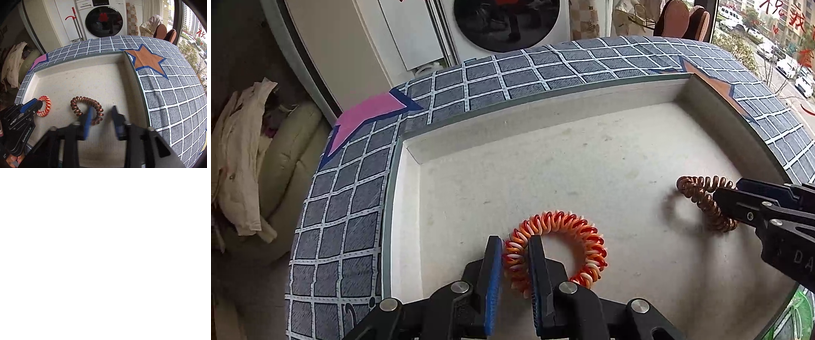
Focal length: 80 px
Camera distance of the tray at pixel <90, 77>? A rough figure will do.
About 18 cm.
Not the pixel distance, the real one: how far is the orange star at pixel <146, 59> from the spot at pixel <157, 36>? A rough figure will do.
About 58 cm.
Work out how far the spot at pixel <89, 51> is from the tray at pixel <90, 77>. A rough figure will do.
About 12 cm.
am i right that the spot at pixel <89, 48> is further from camera than the orange star at pixel <146, 59>
True or false?
True.
Who's closer to the camera, the spot at pixel <131, 117> or the spot at pixel <157, 36>?
The spot at pixel <131, 117>.
Which lies at a shorter distance from the camera: the spot at pixel <89, 51> or the spot at pixel <57, 44>?
The spot at pixel <89, 51>.
